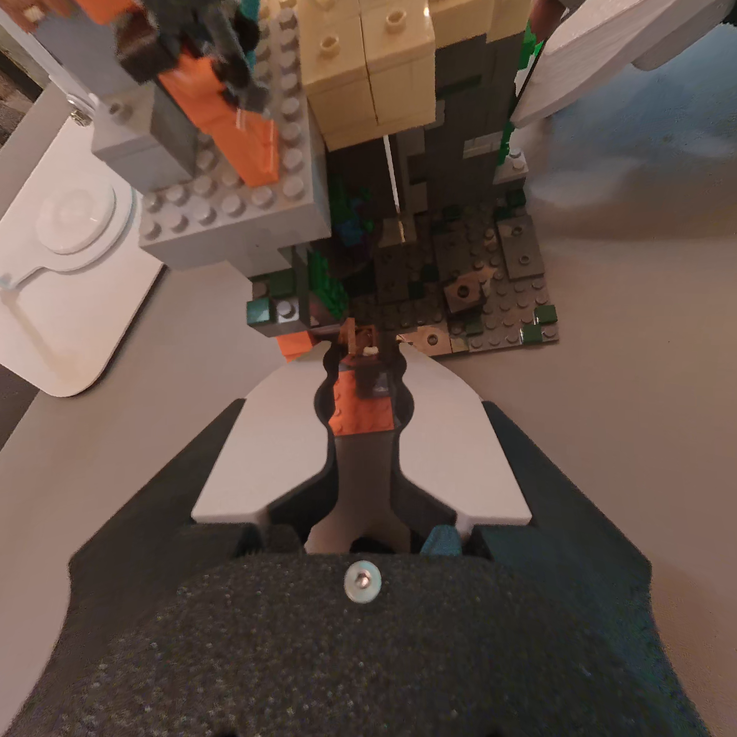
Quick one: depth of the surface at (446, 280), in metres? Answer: 0.16
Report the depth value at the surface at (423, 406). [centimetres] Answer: 9
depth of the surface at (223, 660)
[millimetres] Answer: 41
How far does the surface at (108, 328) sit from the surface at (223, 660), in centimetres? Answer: 22
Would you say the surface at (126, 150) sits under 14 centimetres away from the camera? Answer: yes
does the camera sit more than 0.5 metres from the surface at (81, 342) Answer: no
